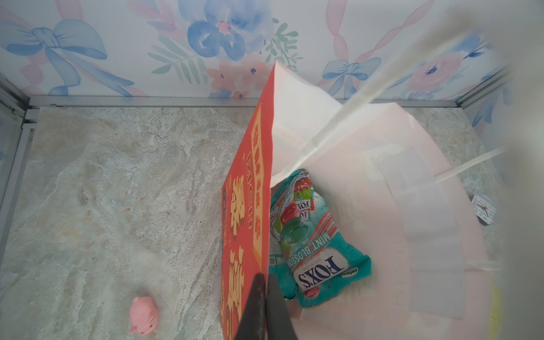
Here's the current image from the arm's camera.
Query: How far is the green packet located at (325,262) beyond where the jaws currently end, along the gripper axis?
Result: about 99 mm
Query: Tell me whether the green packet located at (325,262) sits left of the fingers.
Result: no
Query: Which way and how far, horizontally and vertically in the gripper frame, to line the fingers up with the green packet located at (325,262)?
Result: right by 72 mm, then down by 105 mm
